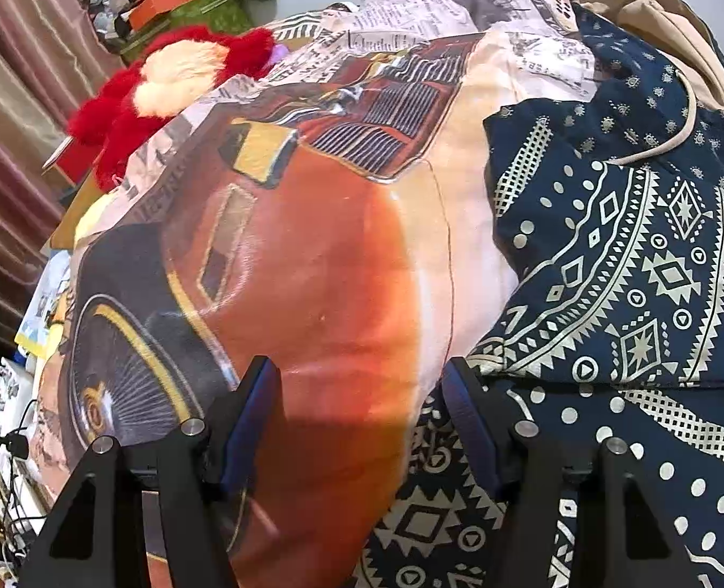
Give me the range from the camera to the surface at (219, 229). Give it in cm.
Roughly 12.3 centimeters from the viewpoint.

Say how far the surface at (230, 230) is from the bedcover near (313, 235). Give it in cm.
3.4 centimeters

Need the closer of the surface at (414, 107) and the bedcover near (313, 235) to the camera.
The bedcover near (313, 235) is closer.

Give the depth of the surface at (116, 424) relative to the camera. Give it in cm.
9.7 centimeters, roughly.

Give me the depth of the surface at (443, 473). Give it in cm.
I'd say 11.6 centimeters.

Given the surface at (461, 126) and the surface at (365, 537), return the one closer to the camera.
The surface at (365, 537) is nearer the lens.

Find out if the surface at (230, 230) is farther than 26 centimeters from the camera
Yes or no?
No.

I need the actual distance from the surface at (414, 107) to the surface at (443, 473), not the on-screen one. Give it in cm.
I'd say 20.5 centimeters.

